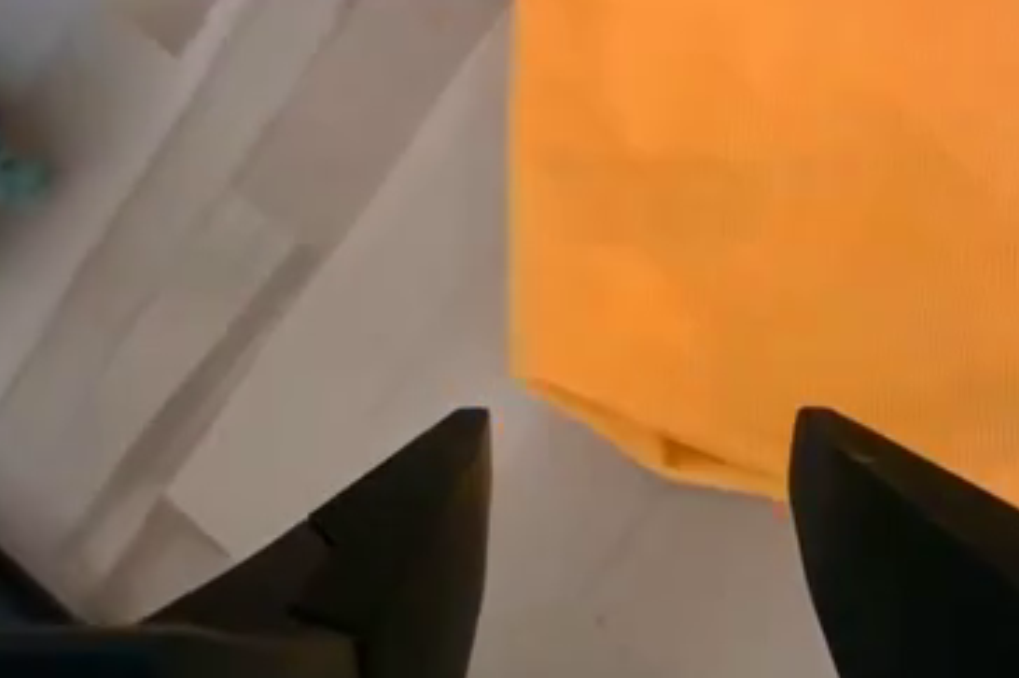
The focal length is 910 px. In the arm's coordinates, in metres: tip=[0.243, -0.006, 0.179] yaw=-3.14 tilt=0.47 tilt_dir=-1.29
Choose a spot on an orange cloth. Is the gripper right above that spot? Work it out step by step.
Orange cloth: pixel (849, 88)
Where the gripper would land: (670, 429)
Gap right in the image ≈ 0.056 m
Gap up in the image ≈ 0.102 m
Image right, in the arm's axes = (cos(yaw), sin(yaw)) = (cos(-3.14), sin(-3.14)) = (-1.000, -0.002)
Image up, in the arm's axes = (-sin(yaw), cos(yaw)) = (0.002, -1.000)
Move = gap right × image right + gap up × image up = 0.056 × (-1.000, -0.002) + 0.102 × (0.002, -1.000) = (-0.056, -0.102) m
Target = tip + move = (0.243, -0.006) + (-0.056, -0.102) = (0.187, -0.108) m
Distance to move = √((-0.056)² + (-0.102)²) = 0.116 m
Lined up (within 0.02 m)? 0.116 ≥ 0.02, so no
